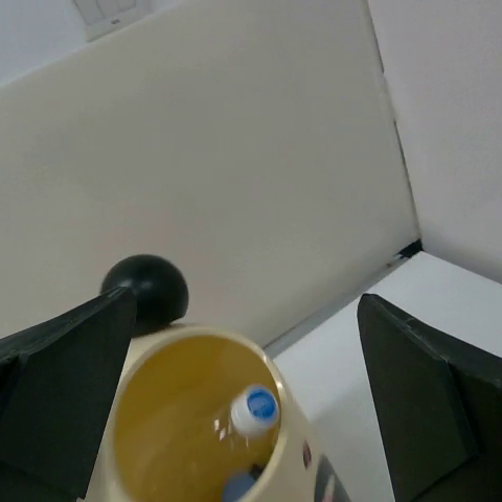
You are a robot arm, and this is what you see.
Centring the bin at (x=151, y=438) horizontally in the photo means moving it to the right.
The photo shows the bin at (x=151, y=438), relative to the blue cap at (x=260, y=407), on the left.
The correct sideways move for the gripper to avoid the black ball ear is to the right.
Vertical direction in the photo, the black ball ear to the bin at (x=151, y=438): down.
